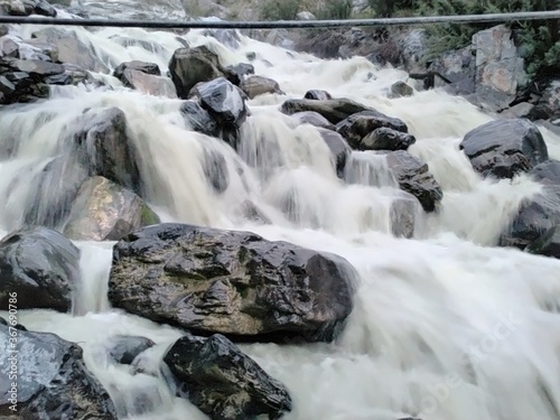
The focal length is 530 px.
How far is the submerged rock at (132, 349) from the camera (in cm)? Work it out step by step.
Endpoints: (110, 344), (155, 344)
Actual size: about 22.0 cm
Size in pixels = 155 - 110 = 45 px
Distance = focal length * actual size / size in pixels = 530 * 22.0 / 45 = 259.1 cm
